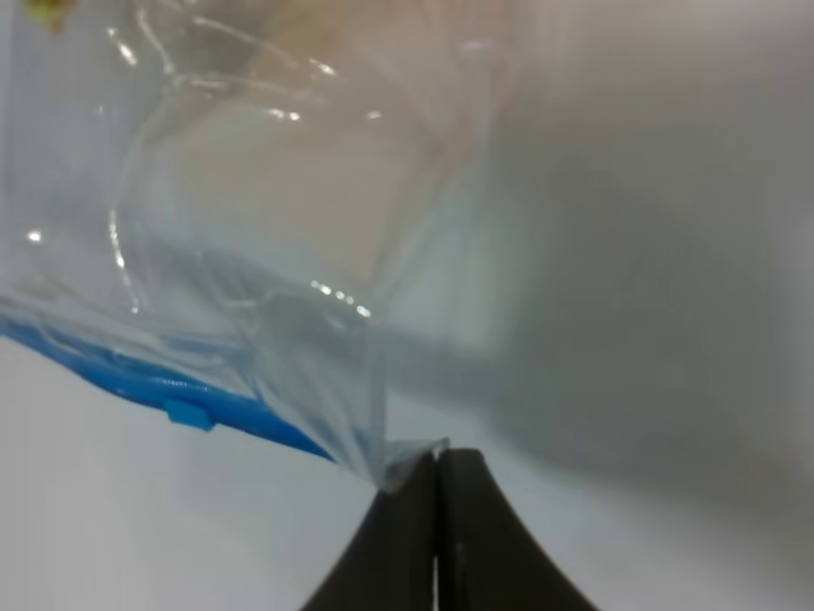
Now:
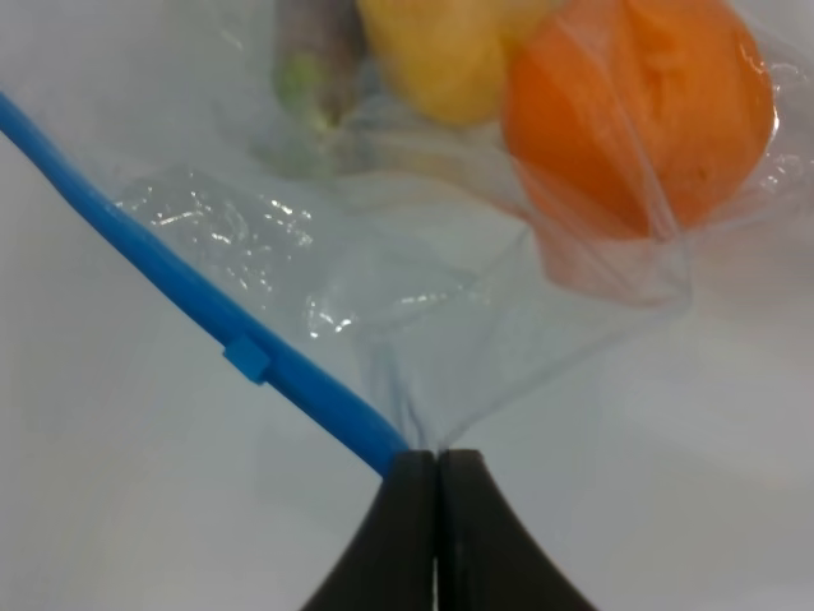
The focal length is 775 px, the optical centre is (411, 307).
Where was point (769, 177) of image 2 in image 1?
out of view
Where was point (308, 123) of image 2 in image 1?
out of view
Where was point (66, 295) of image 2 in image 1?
out of view
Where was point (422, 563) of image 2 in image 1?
on the gripper
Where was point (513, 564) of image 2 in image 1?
on the gripper
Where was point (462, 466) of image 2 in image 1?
on the gripper
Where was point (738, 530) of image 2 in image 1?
[779, 354]
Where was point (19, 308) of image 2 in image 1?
out of view
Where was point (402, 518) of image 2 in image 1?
on the gripper
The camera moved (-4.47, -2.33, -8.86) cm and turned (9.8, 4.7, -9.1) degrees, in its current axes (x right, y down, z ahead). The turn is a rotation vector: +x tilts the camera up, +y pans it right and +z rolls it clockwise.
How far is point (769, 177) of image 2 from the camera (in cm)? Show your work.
Match in image 1: out of view, so can't triangulate
Estimated depth ≈ 24.5 cm
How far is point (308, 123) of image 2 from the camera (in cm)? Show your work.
Match in image 1: out of view, so can't triangulate
Estimated depth ≈ 29.2 cm
